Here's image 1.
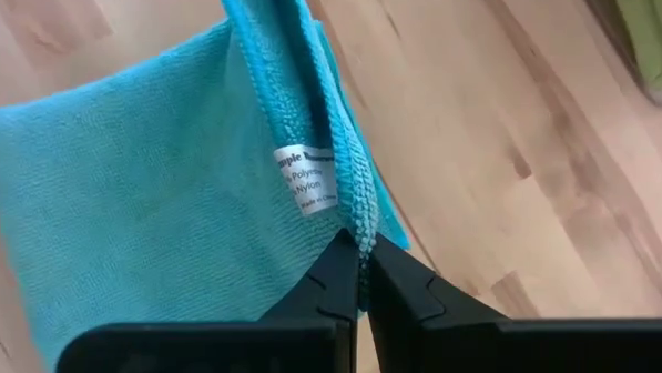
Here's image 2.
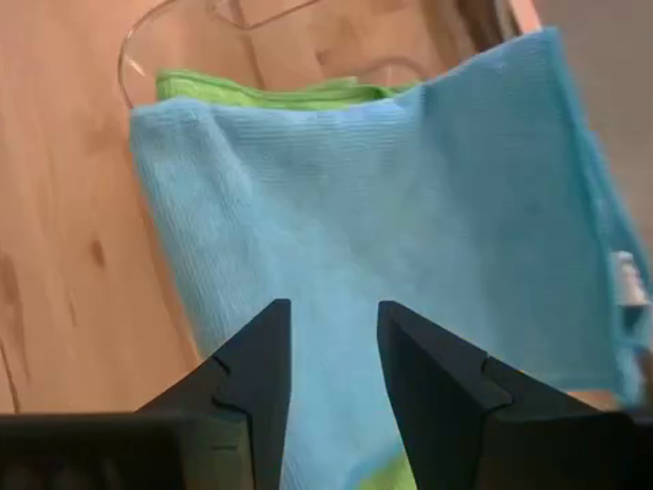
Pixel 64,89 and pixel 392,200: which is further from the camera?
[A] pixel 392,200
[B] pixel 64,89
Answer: B
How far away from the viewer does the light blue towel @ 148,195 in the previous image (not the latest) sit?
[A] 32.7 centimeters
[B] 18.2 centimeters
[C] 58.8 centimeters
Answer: B
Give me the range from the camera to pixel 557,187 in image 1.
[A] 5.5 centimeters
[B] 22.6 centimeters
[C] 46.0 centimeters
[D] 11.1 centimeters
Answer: B
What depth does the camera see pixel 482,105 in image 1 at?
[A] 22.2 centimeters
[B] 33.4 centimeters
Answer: A
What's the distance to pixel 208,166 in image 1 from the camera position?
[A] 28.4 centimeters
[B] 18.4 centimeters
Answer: B
